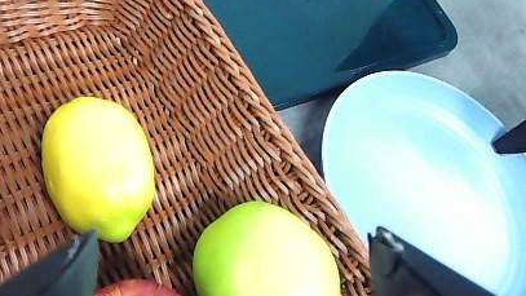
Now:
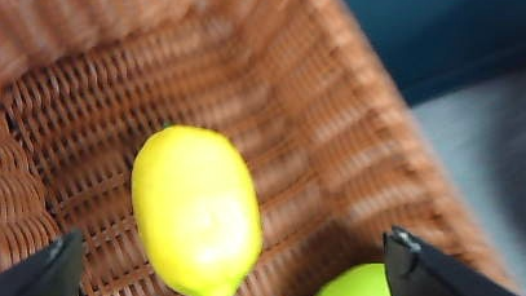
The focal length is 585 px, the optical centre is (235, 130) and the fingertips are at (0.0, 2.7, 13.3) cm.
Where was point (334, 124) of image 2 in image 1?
[209, 111]
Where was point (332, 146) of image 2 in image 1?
[207, 132]
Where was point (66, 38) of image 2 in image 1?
out of view
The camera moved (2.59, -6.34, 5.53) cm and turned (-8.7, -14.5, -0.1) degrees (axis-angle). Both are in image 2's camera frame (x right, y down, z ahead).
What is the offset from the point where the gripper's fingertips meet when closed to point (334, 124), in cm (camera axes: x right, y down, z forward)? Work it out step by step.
Same point in image 1: (209, 111)
Lens distortion: small
Corrected for the turn = (209, 111) rotated by (8.7, 14.5, 0.1) degrees = (360, 19)
Shift in y = 19 - 124 = -105 px
Pixels from centre = 19 - 130 = -111 px
Depth = (focal length · move down - pixels from centre · move ahead) / shift = (585 · (-6.34) - (-111) · 5.53) / (-105) = (-3708.9 - (-613.83)) / (-105) = -3095.07 / (-105) = 29.5 cm
Right of the camera = (x - centre x) · depth / focal length = (334 - 235) · 29.5 / 585 = 5.0 cm
Down from the camera = (y - centre y) · depth / focal length = (124 - 130) · 29.5 / 585 = -0.3 cm
Offset = (right, down, depth) - fingertips = (5.0, -0.3, 29.5) - (0.0, 2.7, 13.3) = (5.0, -3.0, 16.2) cm
Between the fingers? no
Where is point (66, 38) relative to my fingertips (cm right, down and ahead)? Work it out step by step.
Same point in image 1: out of view, so can't triangulate
Depth ≈ 30.5 cm
Right of the camera = (x - centre x) · depth / focal length = (66 - 235) · 30.5 / 585 = -8.8 cm
Down from the camera = (y - centre y) · depth / focal length = (38 - 130) · 30.5 / 585 = -4.8 cm
Offset = (right, down, depth) - fingertips = (-8.8, -4.8, 30.5) - (0.0, 2.7, 13.3) = (-8.8, -7.5, 17.2) cm
Between the fingers? no
